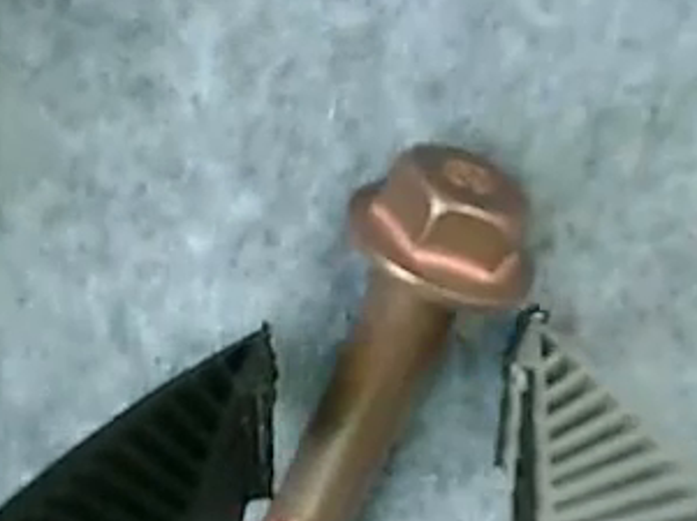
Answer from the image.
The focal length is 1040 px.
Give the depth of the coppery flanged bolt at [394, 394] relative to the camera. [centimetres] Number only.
11.9
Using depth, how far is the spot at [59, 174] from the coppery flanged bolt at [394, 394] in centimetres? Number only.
4.4
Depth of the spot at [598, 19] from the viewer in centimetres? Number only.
10.6
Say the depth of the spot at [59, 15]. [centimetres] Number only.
10.1
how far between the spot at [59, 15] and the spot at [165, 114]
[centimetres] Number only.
1.4
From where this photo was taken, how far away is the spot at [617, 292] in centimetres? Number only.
12.4
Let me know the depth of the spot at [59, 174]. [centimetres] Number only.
11.0
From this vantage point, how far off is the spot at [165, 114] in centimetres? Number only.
10.7
